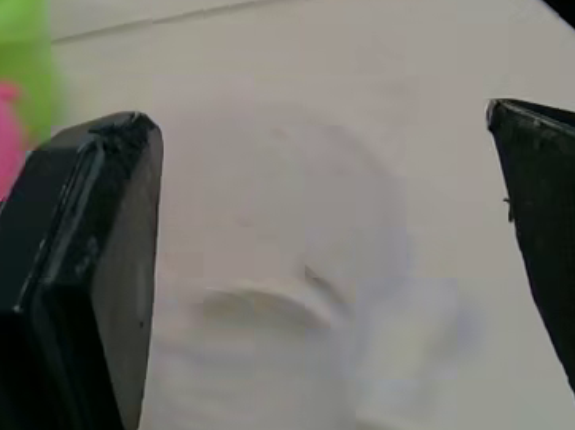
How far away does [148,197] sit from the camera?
82 mm

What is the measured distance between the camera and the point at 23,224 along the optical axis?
62 millimetres

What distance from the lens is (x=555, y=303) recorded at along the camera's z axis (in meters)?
0.08

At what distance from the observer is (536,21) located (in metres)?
0.42

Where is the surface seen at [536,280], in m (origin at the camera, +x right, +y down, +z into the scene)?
(0.034, 0.009, 0.087)

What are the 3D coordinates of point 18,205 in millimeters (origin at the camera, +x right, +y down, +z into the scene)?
(-28, -1, 64)

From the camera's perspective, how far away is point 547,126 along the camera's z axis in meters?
0.08

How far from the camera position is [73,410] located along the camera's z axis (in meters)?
0.07

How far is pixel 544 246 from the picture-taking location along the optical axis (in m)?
0.08

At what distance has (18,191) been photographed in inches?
2.60

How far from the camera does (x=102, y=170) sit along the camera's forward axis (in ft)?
0.23

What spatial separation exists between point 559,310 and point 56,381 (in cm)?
6.0

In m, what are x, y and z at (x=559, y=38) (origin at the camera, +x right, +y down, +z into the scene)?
(0.178, -0.115, 0.403)
